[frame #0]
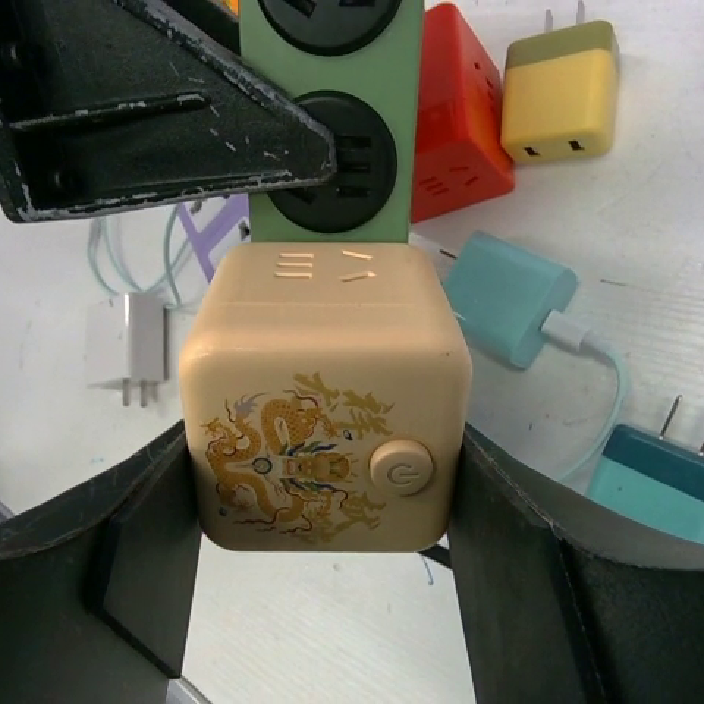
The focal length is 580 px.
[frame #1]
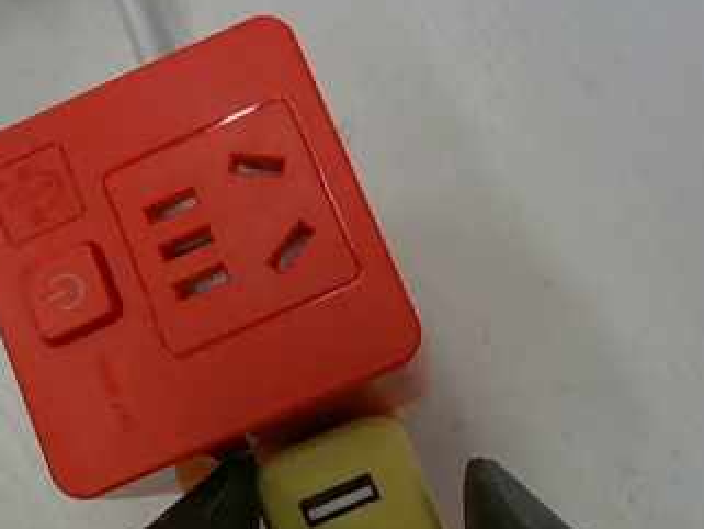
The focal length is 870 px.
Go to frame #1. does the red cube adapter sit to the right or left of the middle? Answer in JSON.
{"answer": "left"}
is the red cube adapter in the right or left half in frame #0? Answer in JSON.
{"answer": "right"}
